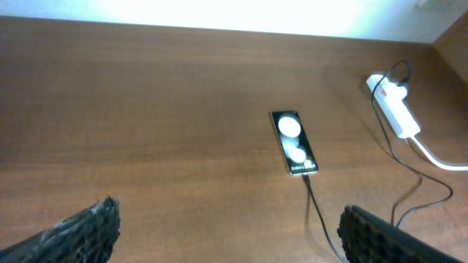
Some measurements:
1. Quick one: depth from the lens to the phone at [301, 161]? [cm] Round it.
53 cm.
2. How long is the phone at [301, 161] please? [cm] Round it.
16 cm.
